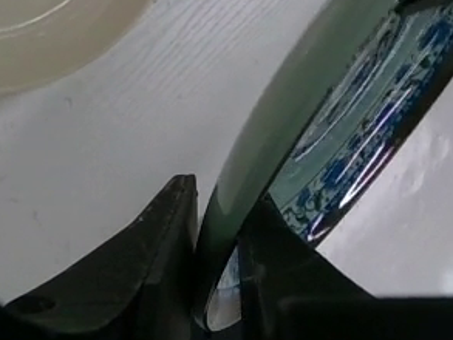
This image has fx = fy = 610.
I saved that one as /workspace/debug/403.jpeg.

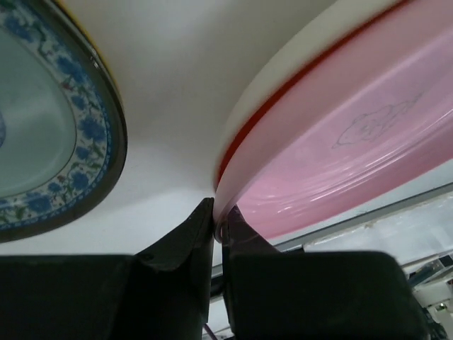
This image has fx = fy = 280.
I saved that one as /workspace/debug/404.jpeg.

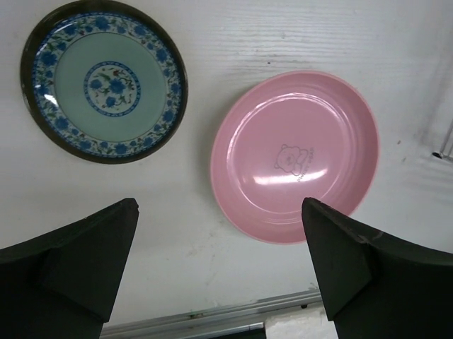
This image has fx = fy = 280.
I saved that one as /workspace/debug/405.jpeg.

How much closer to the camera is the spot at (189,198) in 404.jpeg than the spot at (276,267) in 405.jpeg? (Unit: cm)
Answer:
17.0 centimetres
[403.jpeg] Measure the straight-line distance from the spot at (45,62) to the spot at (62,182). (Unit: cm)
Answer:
Roughly 7.4 centimetres
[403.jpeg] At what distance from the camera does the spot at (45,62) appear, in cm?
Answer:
Roughly 29.0 centimetres
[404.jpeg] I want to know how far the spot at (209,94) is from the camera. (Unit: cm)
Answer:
Roughly 13.7 centimetres
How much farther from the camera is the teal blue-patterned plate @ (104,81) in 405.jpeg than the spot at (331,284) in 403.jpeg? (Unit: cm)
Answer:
19.0 centimetres
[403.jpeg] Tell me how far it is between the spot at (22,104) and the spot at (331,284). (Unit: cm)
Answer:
Roughly 26.3 centimetres
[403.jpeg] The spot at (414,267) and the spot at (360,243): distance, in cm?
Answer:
Roughly 7.2 centimetres
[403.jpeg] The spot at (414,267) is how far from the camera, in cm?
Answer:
Roughly 50.3 centimetres
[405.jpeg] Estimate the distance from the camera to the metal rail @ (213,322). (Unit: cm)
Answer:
Roughly 38.2 centimetres
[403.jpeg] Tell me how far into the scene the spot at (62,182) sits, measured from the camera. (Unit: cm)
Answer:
Roughly 33.5 centimetres
